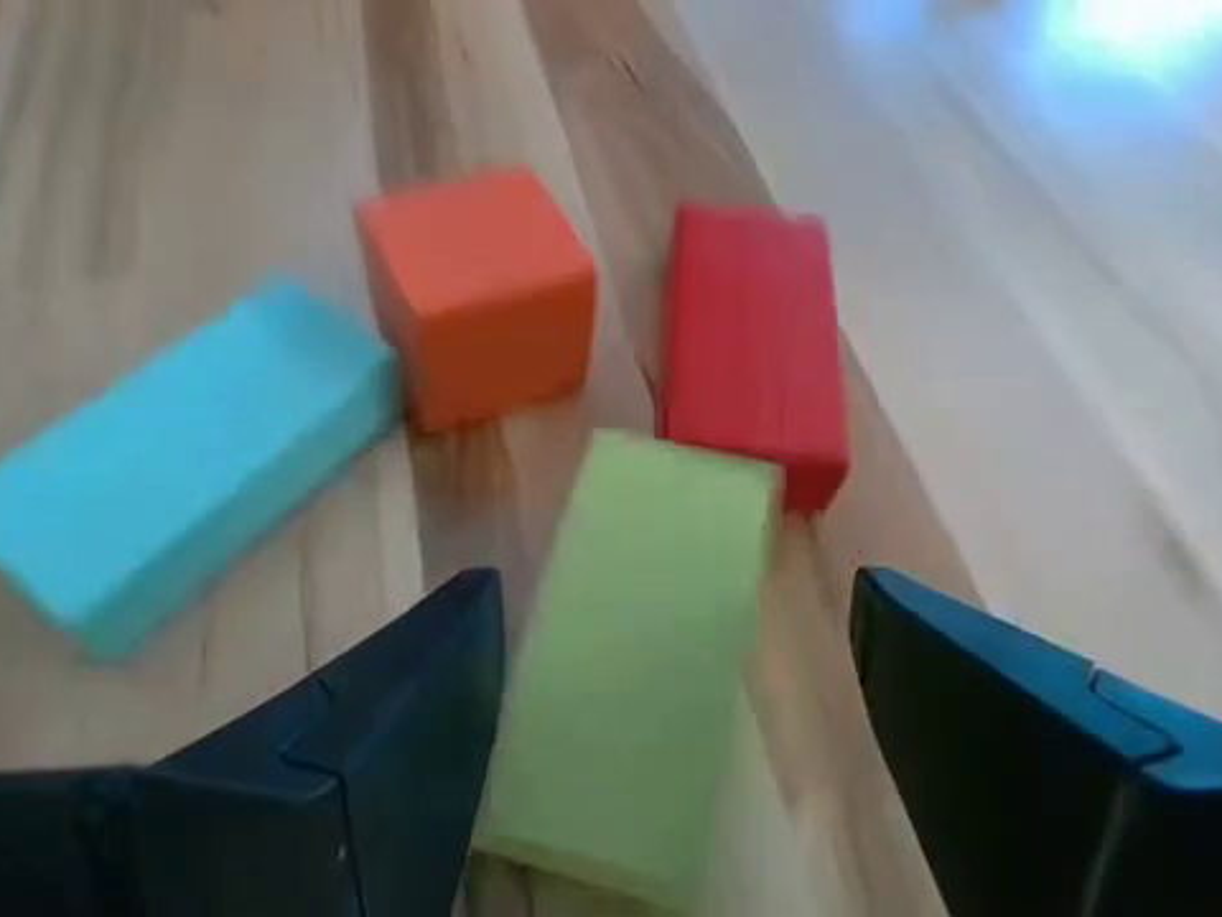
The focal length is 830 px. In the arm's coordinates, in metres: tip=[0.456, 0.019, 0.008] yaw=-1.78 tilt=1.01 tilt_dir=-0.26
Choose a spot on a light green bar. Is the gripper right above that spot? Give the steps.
Light green bar: at (632, 648)
Where the gripper would land: (685, 613)
Offset right in the picture ~ -0.007 m
Offset up in the picture ~ -0.005 m
Picture right, in the arm's axes = (cos(yaw), sin(yaw)) = (cos(-1.78), sin(-1.78)) = (-0.208, -0.978)
Picture up, in the arm's axes = (-sin(yaw), cos(yaw)) = (0.978, -0.208)
Move = offset right * picture right + offset up * picture up = -0.007 * (-0.208, -0.978) + (-0.005) * (0.978, -0.208) = (-0.003, 0.008) m
Goal = tip + move = (0.456, 0.019) + (-0.003, 0.008) = (0.453, 0.027) m
Length of the move = sqrt((-0.003)**2 + 0.008**2) = 0.009 m
Lined up (within 0.02 m)? 0.009 < 0.02, so yes
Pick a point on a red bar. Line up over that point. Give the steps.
Red bar: at (754, 345)
Where the gripper would land: (685, 613)
Offset right in the picture ~ 0.015 m
Offset up in the picture ~ 0.051 m
Picture right, in the arm's axes = (cos(yaw), sin(yaw)) = (cos(-1.78), sin(-1.78)) = (-0.208, -0.978)
Picture up, in the arm's axes = (-sin(yaw), cos(yaw)) = (0.978, -0.208)
Move = offset right * picture right + offset up * picture up = 0.015 * (-0.208, -0.978) + 0.051 * (0.978, -0.208) = (0.047, -0.025) m
Goal = tip + move = (0.456, 0.019) + (0.047, -0.025) = (0.503, -0.006) m
Length of the move = sqrt(0.047**2 + (-0.025)**2) = 0.053 m
Lined up before moving (within 0.02 m)? 0.053 >= 0.02, so no
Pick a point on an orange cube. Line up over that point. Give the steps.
Orange cube: at (477, 289)
Where the gripper would land: (685, 613)
Offset right in the picture ~ -0.031 m
Offset up in the picture ~ 0.045 m
Picture right, in the arm's axes = (cos(yaw), sin(yaw)) = (cos(-1.78), sin(-1.78)) = (-0.208, -0.978)
Picture up, in the arm's axes = (-sin(yaw), cos(yaw)) = (0.978, -0.208)
Move = offset right * picture right + offset up * picture up = -0.031 * (-0.208, -0.978) + 0.045 * (0.978, -0.208) = (0.050, 0.021) m
Goal = tip + move = (0.456, 0.019) + (0.050, 0.021) = (0.506, 0.040) m
Length of the move = sqrt(0.050**2 + 0.021**2) = 0.054 m
Lined up before moving (within 0.02 m)? 0.054 >= 0.02, so no
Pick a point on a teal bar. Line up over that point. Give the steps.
Teal bar: at (161, 497)
Where the gripper would land: (685, 613)
Offset right in the picture ~ -0.073 m
Offset up in the picture ~ 0.014 m
Picture right, in the arm's axes = (cos(yaw), sin(yaw)) = (cos(-1.78), sin(-1.78)) = (-0.208, -0.978)
Picture up, in the arm's axes = (-sin(yaw), cos(yaw)) = (0.978, -0.208)
Move = offset right * picture right + offset up * picture up = -0.073 * (-0.208, -0.978) + 0.014 * (0.978, -0.208) = (0.029, 0.068) m
Goal = tip + move = (0.456, 0.019) + (0.029, 0.068) = (0.485, 0.087) m
Length of the move = sqrt(0.029**2 + 0.068**2) = 0.074 m
Lined up before moving (within 0.02 m)? 0.074 >= 0.02, so no
